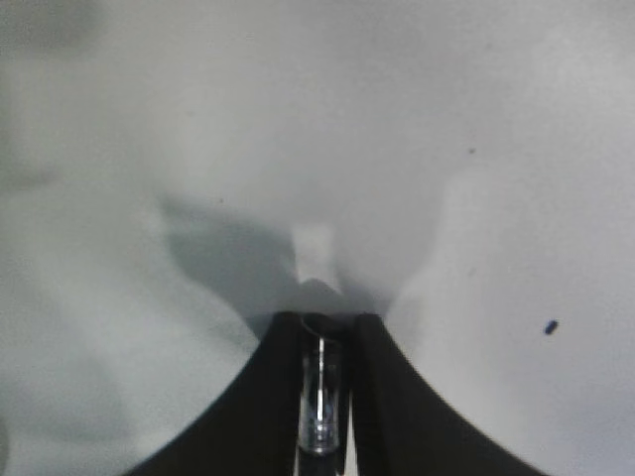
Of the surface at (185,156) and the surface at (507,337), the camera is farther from the surface at (507,337).
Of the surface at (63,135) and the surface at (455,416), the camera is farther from the surface at (63,135).
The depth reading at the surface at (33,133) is 3.9 inches.
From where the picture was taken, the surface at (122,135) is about 4.0 inches away.
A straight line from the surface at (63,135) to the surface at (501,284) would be 4.1 inches long.
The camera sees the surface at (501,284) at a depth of 4.7 inches.
